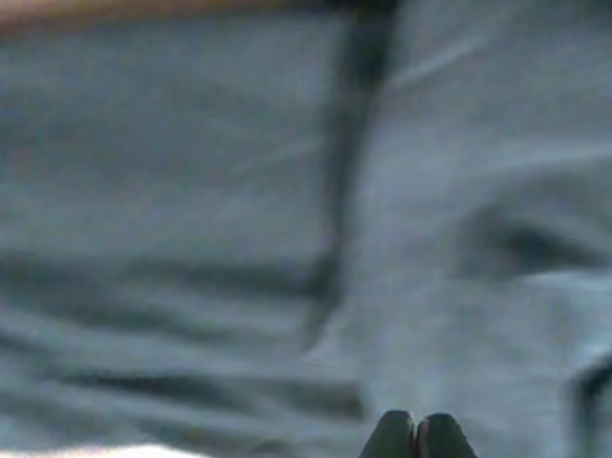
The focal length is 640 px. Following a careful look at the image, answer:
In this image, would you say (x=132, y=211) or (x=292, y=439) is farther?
(x=292, y=439)

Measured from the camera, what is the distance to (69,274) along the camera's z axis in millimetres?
281

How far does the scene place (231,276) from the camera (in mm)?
246

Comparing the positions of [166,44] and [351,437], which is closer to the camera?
[166,44]

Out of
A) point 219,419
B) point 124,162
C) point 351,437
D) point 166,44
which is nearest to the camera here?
point 166,44

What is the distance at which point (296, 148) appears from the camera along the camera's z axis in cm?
20.6

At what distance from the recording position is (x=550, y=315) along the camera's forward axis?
0.179 metres

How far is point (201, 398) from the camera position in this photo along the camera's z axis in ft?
0.945

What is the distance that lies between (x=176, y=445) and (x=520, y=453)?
6.73 inches

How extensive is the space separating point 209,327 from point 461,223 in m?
0.125

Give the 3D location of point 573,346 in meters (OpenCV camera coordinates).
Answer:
(0.081, 0.036, 0.184)

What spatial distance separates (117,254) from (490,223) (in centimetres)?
15.5

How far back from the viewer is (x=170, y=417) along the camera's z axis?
0.301 m

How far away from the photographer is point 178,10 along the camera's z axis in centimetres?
21.3

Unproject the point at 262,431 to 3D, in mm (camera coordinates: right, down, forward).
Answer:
(-17, 87, 284)

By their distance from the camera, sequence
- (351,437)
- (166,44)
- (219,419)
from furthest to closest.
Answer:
(219,419) > (351,437) > (166,44)

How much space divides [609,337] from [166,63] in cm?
16.5

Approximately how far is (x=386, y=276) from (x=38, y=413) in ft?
0.758

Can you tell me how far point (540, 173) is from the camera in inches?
6.36

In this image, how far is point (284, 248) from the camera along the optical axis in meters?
0.232

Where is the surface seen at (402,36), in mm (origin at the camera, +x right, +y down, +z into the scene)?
(26, -51, 166)

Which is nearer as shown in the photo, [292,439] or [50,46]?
[50,46]

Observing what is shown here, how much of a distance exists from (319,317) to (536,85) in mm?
118
